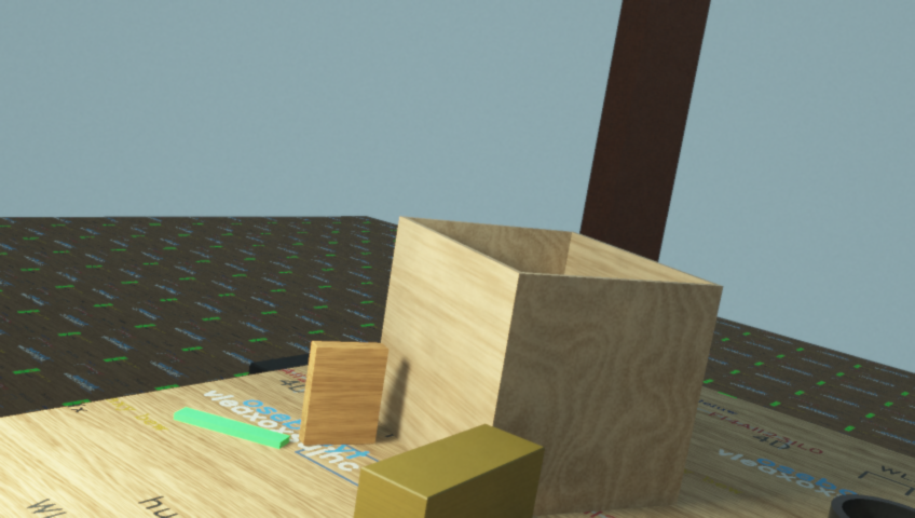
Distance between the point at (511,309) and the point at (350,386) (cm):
18 centimeters
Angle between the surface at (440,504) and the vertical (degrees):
0 degrees
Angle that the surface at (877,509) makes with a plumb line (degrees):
0 degrees
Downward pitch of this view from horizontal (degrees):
10 degrees
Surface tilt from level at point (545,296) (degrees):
90 degrees
